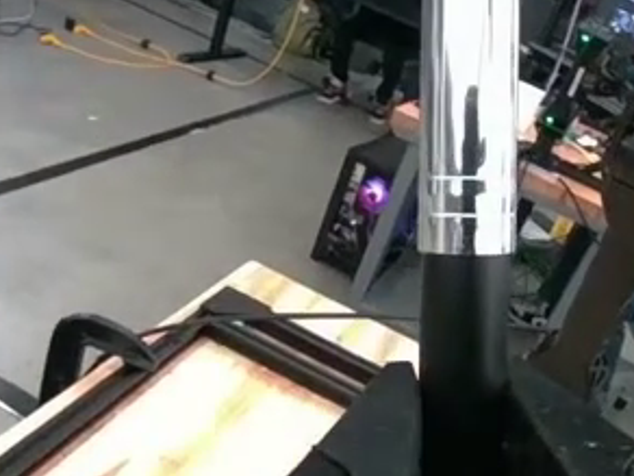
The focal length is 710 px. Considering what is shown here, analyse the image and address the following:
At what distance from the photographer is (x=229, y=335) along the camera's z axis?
2.564 ft

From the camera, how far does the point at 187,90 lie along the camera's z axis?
14.341 ft

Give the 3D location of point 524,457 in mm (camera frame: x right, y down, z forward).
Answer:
(25, 26, 80)

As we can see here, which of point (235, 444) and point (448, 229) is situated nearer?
point (448, 229)

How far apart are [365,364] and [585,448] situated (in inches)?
29.14

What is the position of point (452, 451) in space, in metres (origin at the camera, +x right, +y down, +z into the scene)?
(0.018, 0.028, 0.091)

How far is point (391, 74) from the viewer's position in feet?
15.268

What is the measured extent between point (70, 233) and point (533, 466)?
8.762 ft

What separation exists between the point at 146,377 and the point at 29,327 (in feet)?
5.081

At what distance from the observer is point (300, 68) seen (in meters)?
5.585

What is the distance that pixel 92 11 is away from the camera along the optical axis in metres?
5.186

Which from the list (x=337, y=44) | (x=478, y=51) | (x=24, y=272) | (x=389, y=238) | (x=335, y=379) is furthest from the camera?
(x=337, y=44)

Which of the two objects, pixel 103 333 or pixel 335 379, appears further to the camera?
pixel 335 379

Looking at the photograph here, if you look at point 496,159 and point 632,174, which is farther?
point 632,174

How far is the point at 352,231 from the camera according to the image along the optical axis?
2685 millimetres

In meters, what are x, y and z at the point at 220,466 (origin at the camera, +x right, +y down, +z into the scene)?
(-0.084, 0.202, 0.624)

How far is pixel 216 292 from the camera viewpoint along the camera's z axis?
0.836 metres

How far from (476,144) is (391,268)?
94.98 inches

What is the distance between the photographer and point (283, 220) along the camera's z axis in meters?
3.185

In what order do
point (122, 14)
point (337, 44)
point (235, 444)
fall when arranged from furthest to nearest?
point (122, 14), point (337, 44), point (235, 444)

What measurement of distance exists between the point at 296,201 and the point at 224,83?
63.60 inches

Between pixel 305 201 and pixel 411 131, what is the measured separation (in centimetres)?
152.4

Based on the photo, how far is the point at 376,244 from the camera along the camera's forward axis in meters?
2.086
